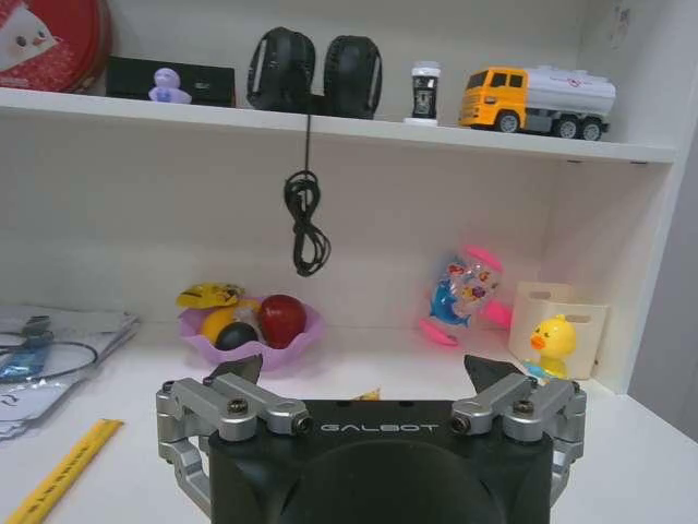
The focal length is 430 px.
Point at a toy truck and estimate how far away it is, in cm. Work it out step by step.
Pixel: (537, 100)
Edges: (464, 94), (611, 108)
Apparent size = √((611 − 464)² + (108 − 94)²) = 148 px
True size ≈ 20.0 cm
Depth = focal length × true size / apparent size = 430 × 20.0 / 148 = 58.1 cm
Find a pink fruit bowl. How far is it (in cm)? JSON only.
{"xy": [252, 323], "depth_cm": 65.1}
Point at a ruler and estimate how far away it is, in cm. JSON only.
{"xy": [64, 473], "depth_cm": 38.0}
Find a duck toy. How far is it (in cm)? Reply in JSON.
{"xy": [555, 345], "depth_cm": 53.8}
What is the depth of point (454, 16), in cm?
67.9
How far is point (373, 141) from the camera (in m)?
0.574
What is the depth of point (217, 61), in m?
0.654
